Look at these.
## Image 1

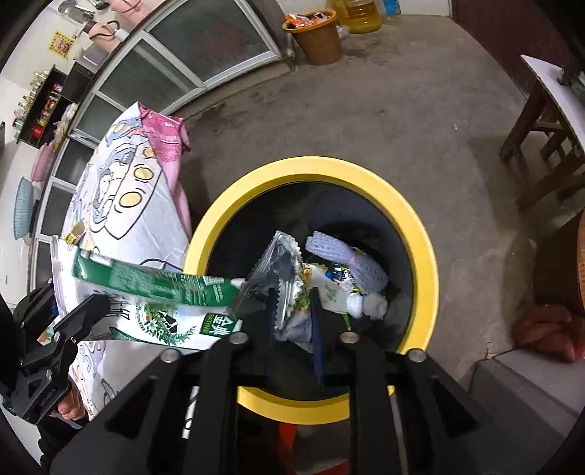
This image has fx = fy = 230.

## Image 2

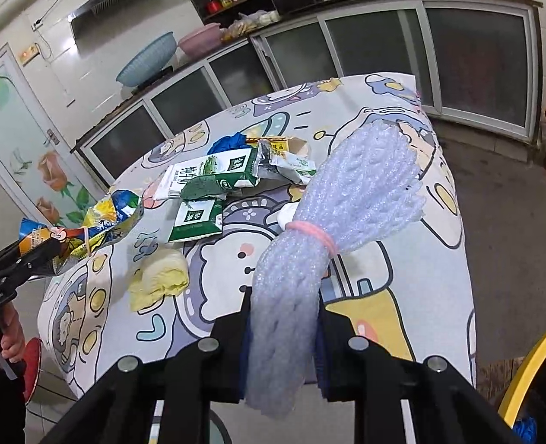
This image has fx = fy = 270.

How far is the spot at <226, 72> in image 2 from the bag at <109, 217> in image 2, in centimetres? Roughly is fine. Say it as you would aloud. one hundred seventy-seven centimetres
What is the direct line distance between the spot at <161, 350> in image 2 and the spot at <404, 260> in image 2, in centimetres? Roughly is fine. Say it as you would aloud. twenty-seven centimetres
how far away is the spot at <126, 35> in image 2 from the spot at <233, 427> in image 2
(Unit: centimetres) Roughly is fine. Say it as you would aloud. two hundred forty-six centimetres
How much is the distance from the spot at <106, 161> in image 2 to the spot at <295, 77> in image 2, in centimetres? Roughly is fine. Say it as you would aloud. one hundred thirty-six centimetres
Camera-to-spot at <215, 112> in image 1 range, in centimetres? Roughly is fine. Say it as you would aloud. one hundred twelve centimetres
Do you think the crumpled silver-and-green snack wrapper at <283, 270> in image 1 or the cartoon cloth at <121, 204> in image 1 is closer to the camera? the crumpled silver-and-green snack wrapper
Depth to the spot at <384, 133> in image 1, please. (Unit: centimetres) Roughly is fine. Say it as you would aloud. seventy centimetres
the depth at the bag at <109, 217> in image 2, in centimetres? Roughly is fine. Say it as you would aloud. twenty-three centimetres
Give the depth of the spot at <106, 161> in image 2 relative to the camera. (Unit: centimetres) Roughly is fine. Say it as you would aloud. one hundred forty centimetres
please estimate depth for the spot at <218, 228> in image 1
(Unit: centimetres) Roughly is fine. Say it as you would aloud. twenty-six centimetres
